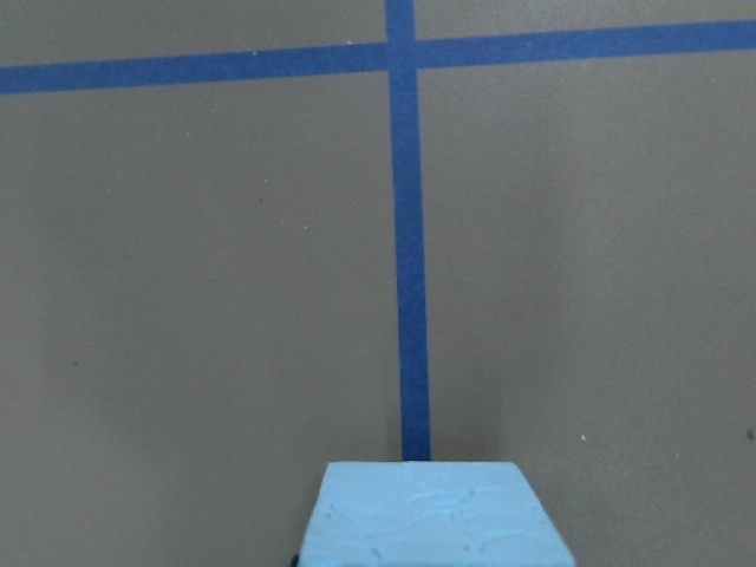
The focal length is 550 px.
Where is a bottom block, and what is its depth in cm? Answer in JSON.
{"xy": [386, 514], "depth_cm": 13.7}
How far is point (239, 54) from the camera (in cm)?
19.3
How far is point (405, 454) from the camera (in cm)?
19.0
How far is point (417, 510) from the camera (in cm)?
13.9
